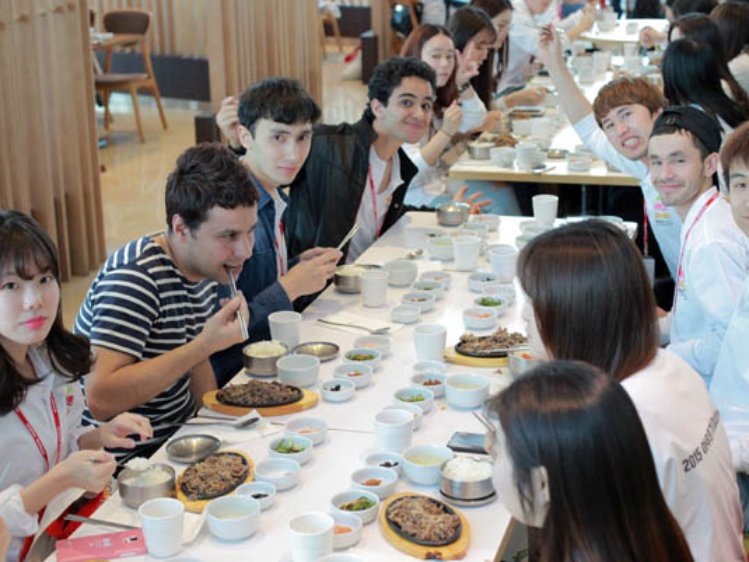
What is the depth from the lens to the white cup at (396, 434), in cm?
232.4
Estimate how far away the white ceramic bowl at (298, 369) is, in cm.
269.1
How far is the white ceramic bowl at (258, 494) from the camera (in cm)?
214.1
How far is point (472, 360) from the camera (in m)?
2.805
